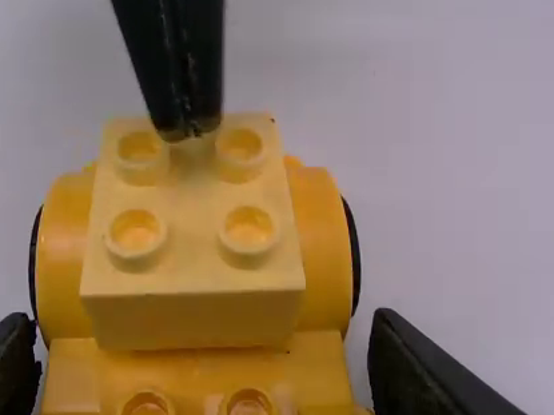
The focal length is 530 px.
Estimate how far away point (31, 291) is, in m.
0.096
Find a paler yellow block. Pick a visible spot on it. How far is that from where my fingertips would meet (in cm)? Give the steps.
Where the fingertips would meet: pixel (204, 343), depth ≈ 9.5 cm
Paler yellow block: pixel (192, 286), depth ≈ 7.7 cm
Ahead = object depth − fingertip depth = 7.7 − 9.5 = -1.8 cm
Right of the fingertips ≈ -0.2 cm
Down from the fingertips ≈ -1.5 cm
Distance = √(ahead² + right² + down²) = √((-1.8)² + (-0.2)² + (-1.5)²) = 2.4 cm
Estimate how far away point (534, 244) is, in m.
0.125
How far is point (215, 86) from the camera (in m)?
0.073
